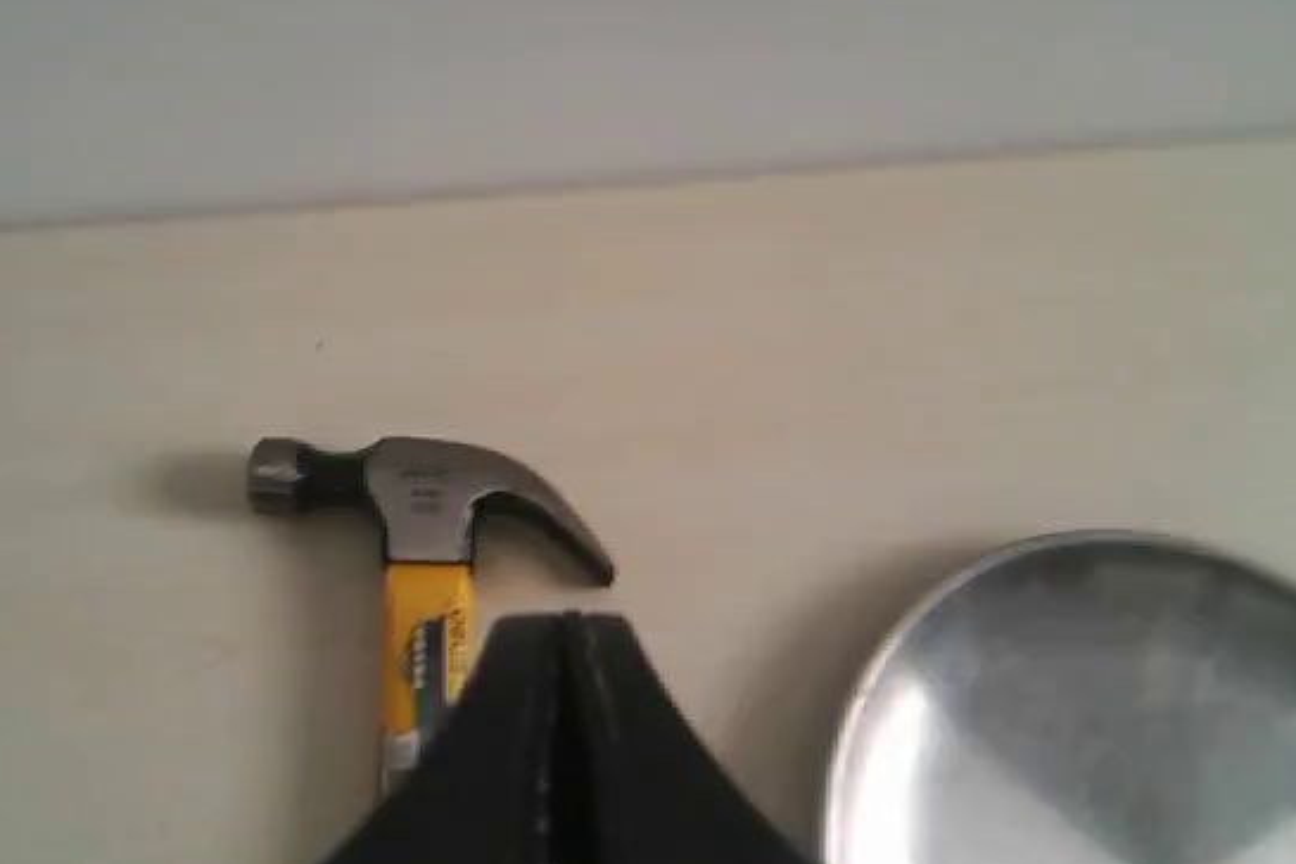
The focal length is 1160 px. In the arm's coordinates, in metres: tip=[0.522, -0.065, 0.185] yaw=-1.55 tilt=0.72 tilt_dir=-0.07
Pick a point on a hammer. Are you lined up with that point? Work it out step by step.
Hammer: at (428, 490)
Where the gripper would land if lowered straight down: (506, 775)
Gap right in the picture ≈ -0.023 m
Gap up in the picture ≈ 0.074 m
Picture right, in the arm's axes = (cos(yaw), sin(yaw)) = (cos(-1.55), sin(-1.55)) = (0.021, -1.000)
Picture up, in the arm's axes = (-sin(yaw), cos(yaw)) = (1.000, 0.021)
Move = gap right × picture right + gap up × picture up = -0.023 × (0.021, -1.000) + 0.074 × (1.000, 0.021) = (0.074, 0.025) m
New position = tip + move = (0.522, -0.065) + (0.074, 0.025) = (0.596, -0.040) m
Distance to move = √(0.074² + 0.025²) = 0.078 m
Lined up (within 0.02 m)? 0.078 ≥ 0.02, so no
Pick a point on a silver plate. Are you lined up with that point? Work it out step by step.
Silver plate: at (1076, 784)
Where the gripper would land if lowered straight down: (506, 775)
Gap right in the picture ≈ 0.155 m
Gap up in the picture ≈ -0.001 m
Picture right, in the arm's axes = (cos(yaw), sin(yaw)) = (cos(-1.55), sin(-1.55)) = (0.021, -1.000)
Picture up, in the arm's axes = (-sin(yaw), cos(yaw)) = (1.000, 0.021)
Move = gap right × picture right + gap up × picture up = 0.155 × (0.021, -1.000) + (-0.001) × (1.000, 0.021) = (0.002, -0.155) m
New position = tip + move = (0.522, -0.065) + (0.002, -0.155) = (0.524, -0.220) m
Distance to move = √(0.002² + (-0.155)²) = 0.155 m
Lined up (within 0.02 m)? 0.155 ≥ 0.02, so no
